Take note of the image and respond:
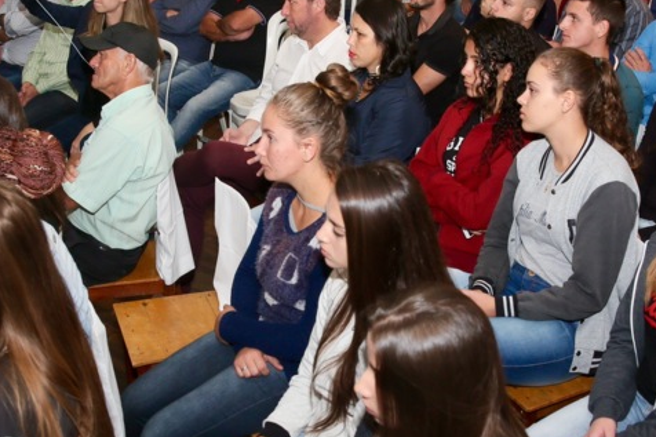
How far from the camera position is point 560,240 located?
93.4 inches

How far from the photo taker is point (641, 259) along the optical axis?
216 cm

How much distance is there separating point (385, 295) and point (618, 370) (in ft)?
2.16

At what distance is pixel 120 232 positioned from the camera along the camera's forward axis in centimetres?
291

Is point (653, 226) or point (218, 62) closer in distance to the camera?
point (653, 226)

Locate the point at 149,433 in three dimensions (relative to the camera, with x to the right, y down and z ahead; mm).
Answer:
(-440, 531, 2240)

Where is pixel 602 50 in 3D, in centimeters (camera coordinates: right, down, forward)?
(104, -63, 346)

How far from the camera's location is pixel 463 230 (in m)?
2.82

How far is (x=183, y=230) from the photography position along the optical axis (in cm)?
287

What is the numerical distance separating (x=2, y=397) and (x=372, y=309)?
69cm

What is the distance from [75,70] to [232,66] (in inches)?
31.8

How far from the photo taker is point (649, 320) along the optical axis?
205 centimetres

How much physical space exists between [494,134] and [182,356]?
1.16 m

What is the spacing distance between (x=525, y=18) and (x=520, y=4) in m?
0.06

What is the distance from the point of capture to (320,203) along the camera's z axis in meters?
2.35

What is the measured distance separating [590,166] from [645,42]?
1.85m

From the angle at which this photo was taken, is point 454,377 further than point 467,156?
No

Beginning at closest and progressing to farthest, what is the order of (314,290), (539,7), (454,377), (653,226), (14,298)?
(454,377)
(14,298)
(314,290)
(653,226)
(539,7)

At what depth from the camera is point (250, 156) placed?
3413 mm

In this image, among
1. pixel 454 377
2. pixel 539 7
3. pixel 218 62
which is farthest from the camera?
pixel 218 62

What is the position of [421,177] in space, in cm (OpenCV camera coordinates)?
(31, -13, 300)

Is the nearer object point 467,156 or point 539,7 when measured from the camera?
point 467,156

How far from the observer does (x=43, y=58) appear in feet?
14.9
